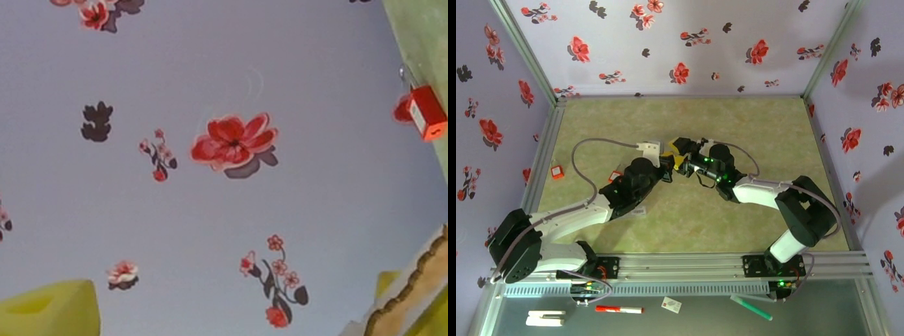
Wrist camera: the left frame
Operator: For a straight-on approach to the toothed blade @ (418, 291), what lateral and vertical repositioning does the gripper need first?
Robot: Right by 1.1 inches, up by 0.5 inches
